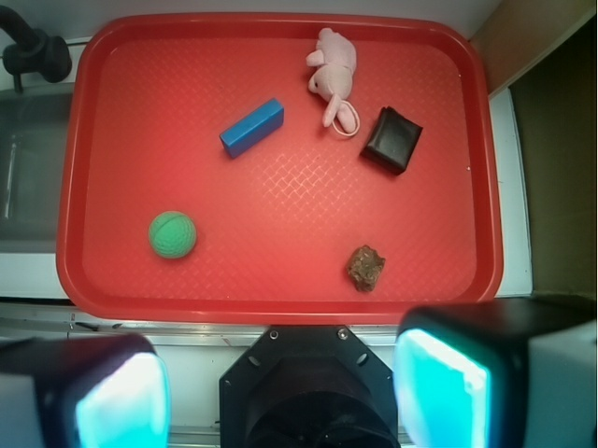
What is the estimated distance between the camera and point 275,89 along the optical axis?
297mm

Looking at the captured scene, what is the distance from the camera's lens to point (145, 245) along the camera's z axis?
280 millimetres

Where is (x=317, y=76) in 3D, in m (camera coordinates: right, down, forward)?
(0.031, -0.142, 0.283)

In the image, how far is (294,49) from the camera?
11.91 inches

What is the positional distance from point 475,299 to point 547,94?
0.207 m

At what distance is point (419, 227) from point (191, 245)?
21.0 cm

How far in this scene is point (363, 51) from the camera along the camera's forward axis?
11.99 inches

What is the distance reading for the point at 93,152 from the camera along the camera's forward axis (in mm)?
287

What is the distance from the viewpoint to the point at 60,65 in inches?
11.12

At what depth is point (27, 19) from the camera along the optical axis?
0.898 feet

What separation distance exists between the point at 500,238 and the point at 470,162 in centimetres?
7.9

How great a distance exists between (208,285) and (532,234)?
12.75 inches

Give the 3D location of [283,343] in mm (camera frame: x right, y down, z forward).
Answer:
(0, 96, 258)

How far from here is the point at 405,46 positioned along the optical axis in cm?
30.7

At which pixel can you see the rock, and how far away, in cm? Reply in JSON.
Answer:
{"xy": [366, 266], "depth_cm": 26.1}
